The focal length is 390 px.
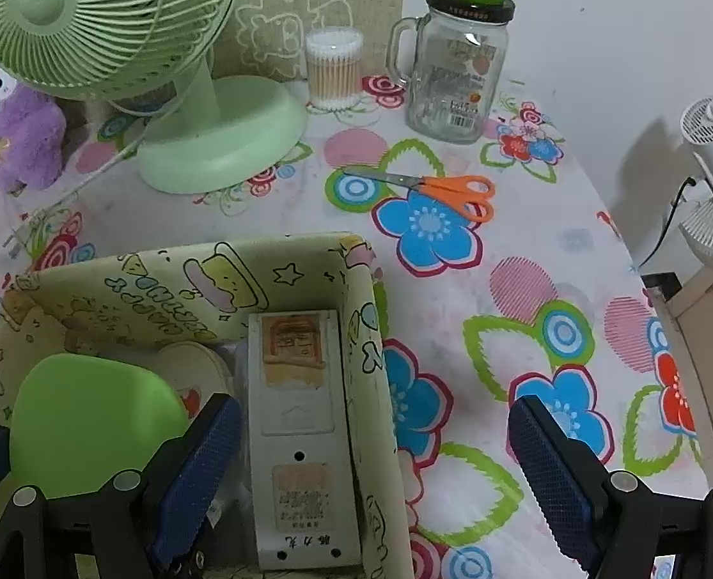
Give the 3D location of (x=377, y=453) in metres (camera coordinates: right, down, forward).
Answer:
(0.007, 0.053, 0.121)

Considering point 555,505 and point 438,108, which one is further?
point 438,108

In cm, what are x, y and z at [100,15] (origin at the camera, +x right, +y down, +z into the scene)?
(-13.5, -14.2, 13.4)

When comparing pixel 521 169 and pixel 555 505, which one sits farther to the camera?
pixel 521 169

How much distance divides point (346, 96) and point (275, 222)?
0.163 meters

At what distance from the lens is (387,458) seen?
0.120 m

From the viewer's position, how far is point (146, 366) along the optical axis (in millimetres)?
210

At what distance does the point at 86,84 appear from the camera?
17.9 cm

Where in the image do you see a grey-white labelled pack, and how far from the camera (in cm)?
[300, 432], 16.0 cm

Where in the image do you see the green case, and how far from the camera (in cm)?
(89, 432), 11.1 cm

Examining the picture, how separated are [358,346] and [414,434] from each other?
0.328 ft

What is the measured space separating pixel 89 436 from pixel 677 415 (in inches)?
13.73

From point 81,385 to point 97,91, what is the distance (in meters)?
0.193

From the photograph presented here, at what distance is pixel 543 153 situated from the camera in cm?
34.1

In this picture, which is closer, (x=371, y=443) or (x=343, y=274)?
(x=371, y=443)

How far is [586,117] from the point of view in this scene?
48.3 cm

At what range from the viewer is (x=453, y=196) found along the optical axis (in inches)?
11.99

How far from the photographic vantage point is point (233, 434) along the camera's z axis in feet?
0.361

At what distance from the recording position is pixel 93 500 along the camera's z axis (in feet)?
0.206
